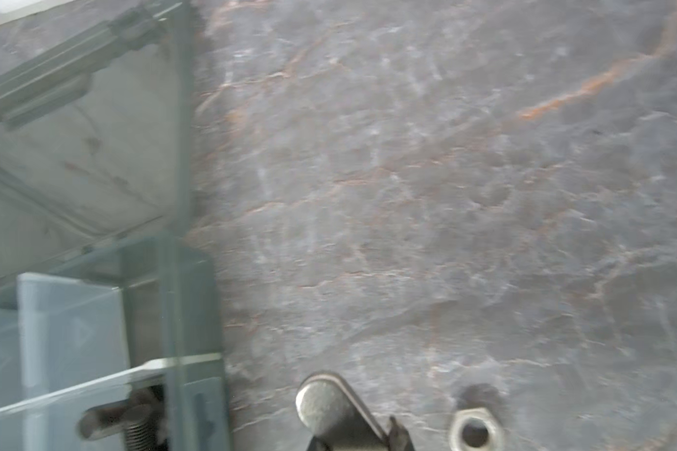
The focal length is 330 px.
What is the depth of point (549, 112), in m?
0.18
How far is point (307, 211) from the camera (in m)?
0.21
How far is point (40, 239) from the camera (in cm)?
25.8
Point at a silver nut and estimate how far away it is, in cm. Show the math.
Position in the image: (475, 434)
Opposite edges: (449, 441), (503, 434)
Apparent size = √((503 - 449)² + (441 - 434)²) = 54 px
Actual size ≈ 2.4 cm
Distance from the camera = focal length × actual size / apparent size = 330 × 2.4 / 54 = 14.7 cm
